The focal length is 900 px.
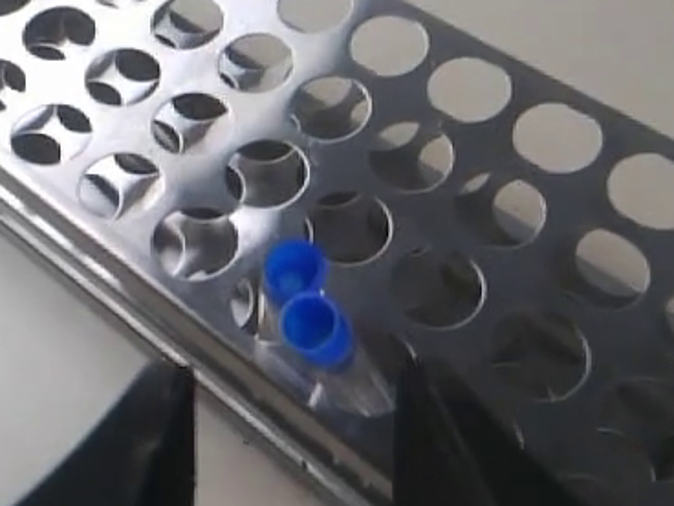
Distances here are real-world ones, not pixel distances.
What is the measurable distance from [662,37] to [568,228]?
0.573 feet

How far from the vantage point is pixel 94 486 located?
8.5 centimetres

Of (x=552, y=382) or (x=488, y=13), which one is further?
(x=488, y=13)

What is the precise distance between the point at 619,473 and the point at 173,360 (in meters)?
0.14

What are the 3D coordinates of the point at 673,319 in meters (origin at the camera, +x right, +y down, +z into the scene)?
(0.075, 0.015, 0.207)

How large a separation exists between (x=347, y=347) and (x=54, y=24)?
0.14 meters

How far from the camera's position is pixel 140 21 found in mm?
249

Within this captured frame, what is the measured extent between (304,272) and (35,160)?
9.8 cm

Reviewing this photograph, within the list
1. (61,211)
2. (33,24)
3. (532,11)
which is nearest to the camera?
(61,211)

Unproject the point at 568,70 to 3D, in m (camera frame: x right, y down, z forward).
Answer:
(0.088, -0.070, 0.344)

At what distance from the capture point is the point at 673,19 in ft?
1.17

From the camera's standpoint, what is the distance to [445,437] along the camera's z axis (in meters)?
0.10

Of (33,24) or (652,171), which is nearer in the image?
(33,24)

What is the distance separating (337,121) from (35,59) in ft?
0.28

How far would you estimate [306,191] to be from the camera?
220mm

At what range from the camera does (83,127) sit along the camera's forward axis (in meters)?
0.23

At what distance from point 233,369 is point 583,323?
79 millimetres

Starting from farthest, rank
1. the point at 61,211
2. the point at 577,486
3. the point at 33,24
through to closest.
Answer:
1. the point at 33,24
2. the point at 61,211
3. the point at 577,486

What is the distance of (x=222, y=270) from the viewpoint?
0.21m

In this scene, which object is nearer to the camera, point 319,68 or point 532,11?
point 319,68

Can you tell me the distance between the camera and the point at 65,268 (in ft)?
0.94

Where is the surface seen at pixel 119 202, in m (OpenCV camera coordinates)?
(-0.054, -0.013, 0.223)

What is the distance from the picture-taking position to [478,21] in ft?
1.18
